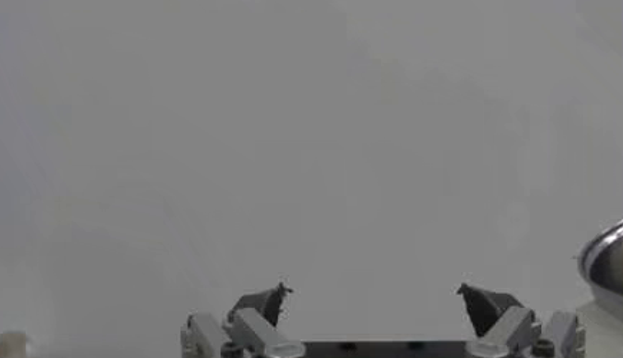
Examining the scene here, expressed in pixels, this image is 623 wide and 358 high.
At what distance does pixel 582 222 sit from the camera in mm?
632

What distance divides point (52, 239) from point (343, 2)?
523 millimetres

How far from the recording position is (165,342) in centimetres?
69.4

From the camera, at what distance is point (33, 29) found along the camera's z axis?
670 millimetres

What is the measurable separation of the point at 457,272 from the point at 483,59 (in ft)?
0.978

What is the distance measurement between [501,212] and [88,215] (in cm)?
58.1

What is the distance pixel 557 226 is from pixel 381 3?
0.394 m

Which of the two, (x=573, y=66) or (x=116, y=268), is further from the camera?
(x=116, y=268)

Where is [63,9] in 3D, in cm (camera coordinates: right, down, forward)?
(-33.3, -22.9, 66.5)

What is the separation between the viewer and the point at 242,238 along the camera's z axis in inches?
26.47

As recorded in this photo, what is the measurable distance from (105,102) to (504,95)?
0.548 metres

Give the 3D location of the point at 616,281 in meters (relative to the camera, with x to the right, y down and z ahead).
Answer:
(0.258, 0.086, 0.375)

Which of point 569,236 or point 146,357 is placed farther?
point 146,357

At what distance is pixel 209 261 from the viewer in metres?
0.678

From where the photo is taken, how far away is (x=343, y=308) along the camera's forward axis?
672 mm

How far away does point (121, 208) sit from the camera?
26.77 inches

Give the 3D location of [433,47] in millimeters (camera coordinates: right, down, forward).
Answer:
(166, -177, 629)

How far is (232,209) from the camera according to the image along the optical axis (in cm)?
66.9

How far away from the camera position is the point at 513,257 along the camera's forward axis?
0.645 m

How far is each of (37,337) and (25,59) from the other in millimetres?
392
